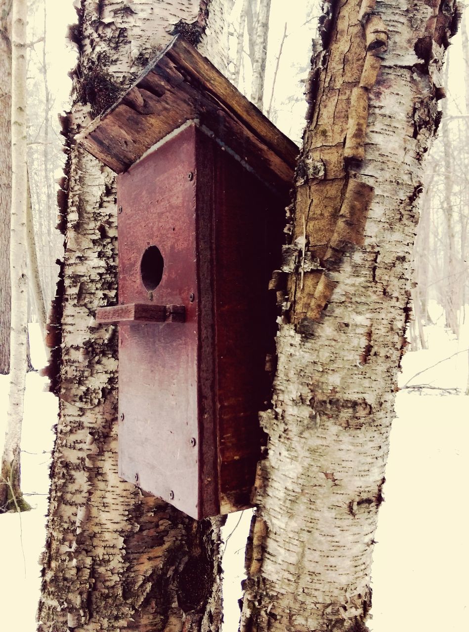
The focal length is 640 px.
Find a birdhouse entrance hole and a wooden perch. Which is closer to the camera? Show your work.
Birdhouse entrance hole: at (152, 268), depth ~ 61.4 cm
Wooden perch: at (140, 313), depth ~ 51.3 cm
Depths: 51.3 < 61.4
Answer: wooden perch
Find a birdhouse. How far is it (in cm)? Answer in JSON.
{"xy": [191, 277], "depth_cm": 51.1}
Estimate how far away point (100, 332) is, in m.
0.683
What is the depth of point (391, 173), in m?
0.467
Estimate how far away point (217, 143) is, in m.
0.526
